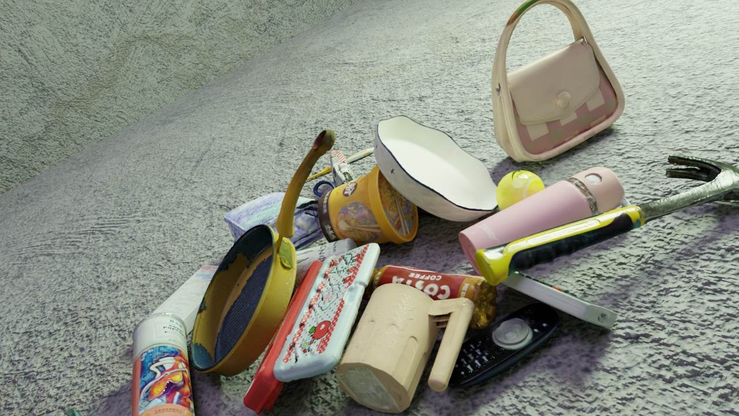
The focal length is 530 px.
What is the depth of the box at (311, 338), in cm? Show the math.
Opposite edges: (346, 252), (267, 409)
Actual size across the view ≈ 20.4 cm
Size in pixels = sqrt((346 - 267)^2 + (409 - 252)^2) = 176 px
Distance = focal length * actual size / size in pixels = 530 * 20.4 / 176 = 61.4 cm
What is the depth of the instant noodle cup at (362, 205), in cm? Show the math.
Opposite edges: (318, 207), (417, 207)
Actual size across the view ≈ 14.7 cm
Size in pixels = 417 - 318 = 99 px
Distance = focal length * actual size / size in pixels = 530 * 14.7 / 99 = 78.7 cm
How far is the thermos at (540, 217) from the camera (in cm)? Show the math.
Opposite edges: (465, 253), (619, 180)
Actual size across the view ≈ 20.7 cm
Size in pixels = sqrt((619 - 465)^2 + (253 - 180)^2) = 170 px
Distance = focal length * actual size / size in pixels = 530 * 20.7 / 170 = 64.5 cm
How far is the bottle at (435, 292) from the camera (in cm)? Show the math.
Opposite edges: (373, 273), (496, 308)
Actual size across the view ≈ 15.0 cm
Size in pixels = sqrt((496 - 373)^2 + (308 - 273)^2) = 128 px
Distance = focal length * actual size / size in pixels = 530 * 15.0 / 128 = 62.1 cm
